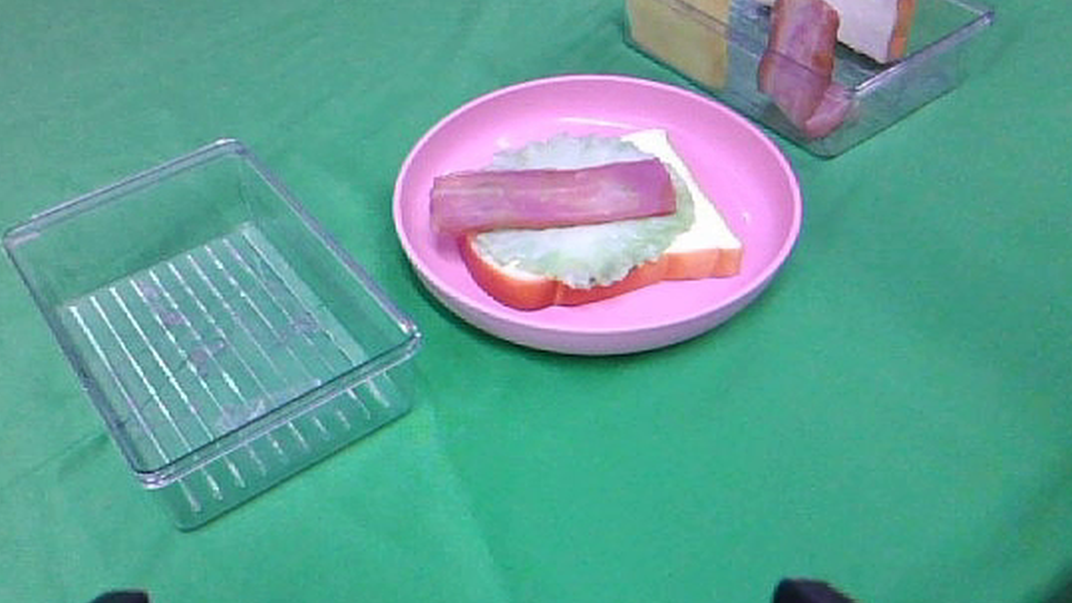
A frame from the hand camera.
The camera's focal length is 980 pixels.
Q: Tell me the actual length of the bacon @ (623, 190).
A: 12.6 cm.
Q: From this vantage point, how far off is the bacon @ (623, 190)?
A: 50.5 cm.
